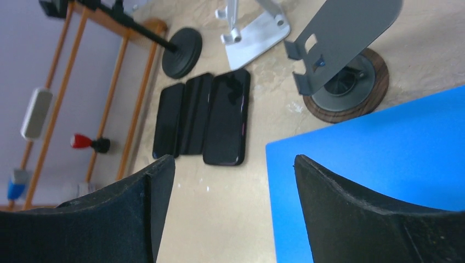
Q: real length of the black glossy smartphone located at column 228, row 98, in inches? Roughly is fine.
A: 6 in
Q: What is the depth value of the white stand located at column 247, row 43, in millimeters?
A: 376 mm
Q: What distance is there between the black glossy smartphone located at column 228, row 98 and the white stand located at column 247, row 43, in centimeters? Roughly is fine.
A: 9 cm
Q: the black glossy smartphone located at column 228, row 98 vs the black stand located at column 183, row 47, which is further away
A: The black stand
